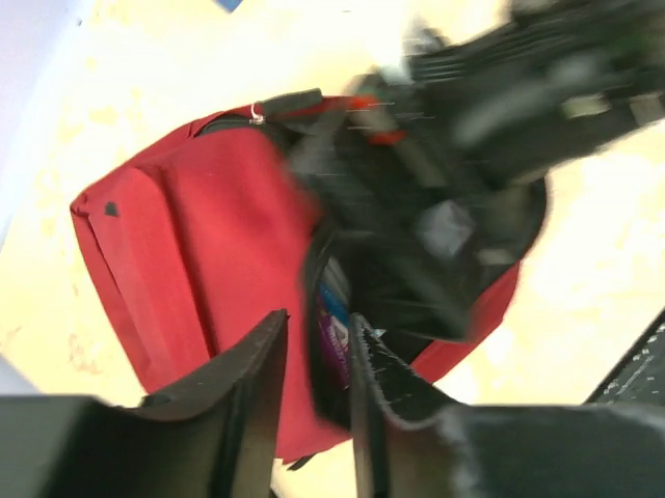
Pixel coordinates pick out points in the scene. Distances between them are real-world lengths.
- Report the point-to-point distance between pixel (35,357) and pixel (179,272). Roughly is fine. Reply in plain English.
- The 3D distance between pixel (35,357) and pixel (179,272) comes to 449 millimeters.
- Which is the closer of the two, pixel (581,352) or pixel (35,357)? Reply in plain English.
- For pixel (581,352) versus pixel (35,357), closer to the camera is pixel (581,352).
- Figure out the depth difference between pixel (273,181) and the closer pixel (462,117)
Roughly is fine. Reply in plain English.
- The offset in depth of pixel (273,181) relative to pixel (462,117) is 133 millimeters.
- Please identify which of pixel (179,272) and pixel (77,141) is nearest the camera. Reply in plain English.
- Comparing pixel (179,272) and pixel (77,141), the smaller distance from the camera belongs to pixel (179,272).
- Guess how far pixel (502,337) is from the lens. Roughly is fine. Reply in plain English.
- The distance between the lens and pixel (502,337) is 390 millimeters.
- Find the distance between pixel (502,337) and pixel (273,181). Roughly is fine. Reply in plain English.
- The 3D distance between pixel (502,337) and pixel (273,181) comes to 266 millimeters.
